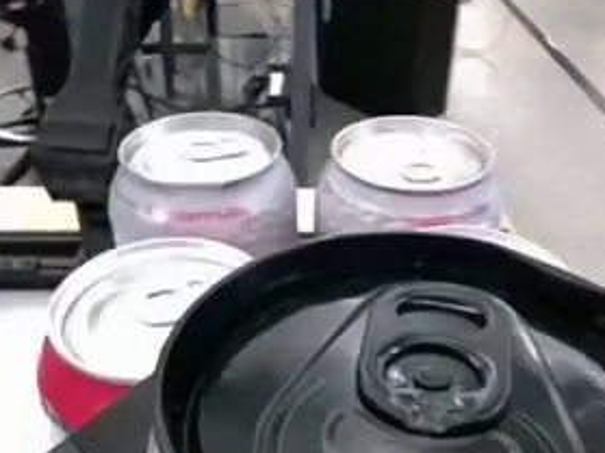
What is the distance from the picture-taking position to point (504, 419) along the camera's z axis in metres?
0.07

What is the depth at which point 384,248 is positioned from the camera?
0.10 meters

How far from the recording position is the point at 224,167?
238 mm

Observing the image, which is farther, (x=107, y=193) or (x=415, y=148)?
(x=107, y=193)

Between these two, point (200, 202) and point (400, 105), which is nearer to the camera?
point (200, 202)

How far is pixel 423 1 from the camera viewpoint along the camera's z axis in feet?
7.80

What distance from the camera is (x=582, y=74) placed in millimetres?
3031

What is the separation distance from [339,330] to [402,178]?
5.77 inches

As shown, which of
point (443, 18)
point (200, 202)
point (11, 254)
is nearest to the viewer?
point (200, 202)

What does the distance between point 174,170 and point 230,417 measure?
17.0 centimetres

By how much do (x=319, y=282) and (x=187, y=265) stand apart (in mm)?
103

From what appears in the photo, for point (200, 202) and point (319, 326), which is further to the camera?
point (200, 202)

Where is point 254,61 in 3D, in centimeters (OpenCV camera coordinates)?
(-17.5, -60.9, 266.7)

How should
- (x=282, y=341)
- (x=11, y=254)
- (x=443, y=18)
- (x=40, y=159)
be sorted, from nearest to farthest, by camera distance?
(x=282, y=341) → (x=40, y=159) → (x=11, y=254) → (x=443, y=18)

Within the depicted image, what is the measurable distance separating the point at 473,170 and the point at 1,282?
1.809ft

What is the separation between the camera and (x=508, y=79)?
3.02 metres

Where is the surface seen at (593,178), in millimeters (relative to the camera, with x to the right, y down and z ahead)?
(959, -155, 2298)

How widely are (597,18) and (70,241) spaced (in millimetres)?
3622

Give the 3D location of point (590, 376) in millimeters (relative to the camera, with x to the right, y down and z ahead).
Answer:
(34, 18, 80)

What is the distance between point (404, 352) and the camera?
8.0 centimetres

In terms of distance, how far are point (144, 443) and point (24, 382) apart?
539 mm

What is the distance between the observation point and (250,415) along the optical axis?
0.257ft

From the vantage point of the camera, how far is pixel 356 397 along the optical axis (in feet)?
0.25
